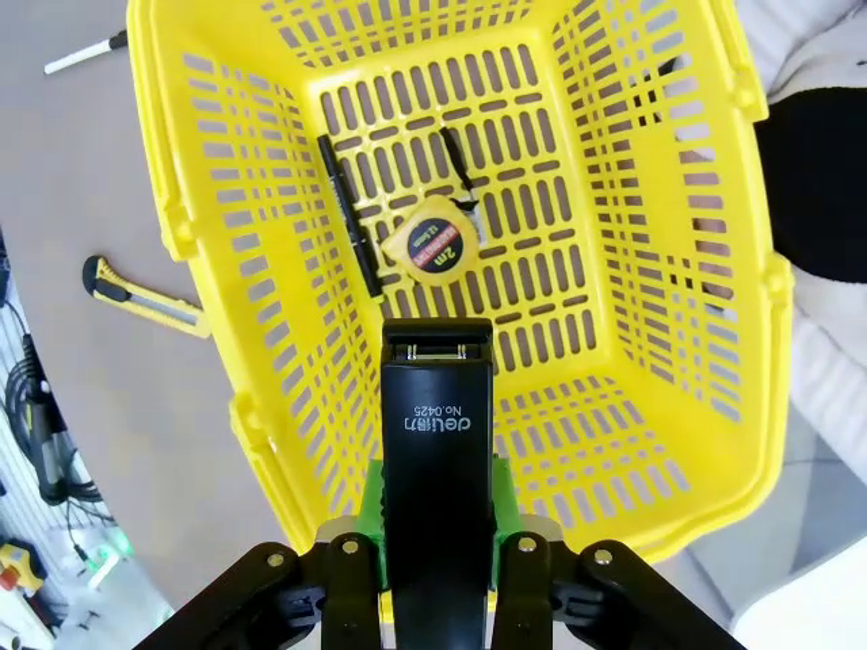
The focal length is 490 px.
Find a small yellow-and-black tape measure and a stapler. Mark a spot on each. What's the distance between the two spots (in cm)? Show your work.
Small yellow-and-black tape measure: at (430, 241), depth ~ 34.0 cm
Stapler: at (436, 467), depth ~ 11.2 cm
Gap in the image plane ~ 9.7 cm
Depth gap = 34.0 - 11.2 = 22.8 cm
Straight-line distance = sqrt(gap in the image plane**2 + depth gap**2) = sqrt(9.7**2 + 22.8**2) = 24.8 cm
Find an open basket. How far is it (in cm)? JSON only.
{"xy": [650, 271], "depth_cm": 29.5}
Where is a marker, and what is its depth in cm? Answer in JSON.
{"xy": [84, 54], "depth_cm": 30.4}
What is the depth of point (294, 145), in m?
0.302
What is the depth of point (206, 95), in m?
0.198
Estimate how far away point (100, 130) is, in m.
0.334
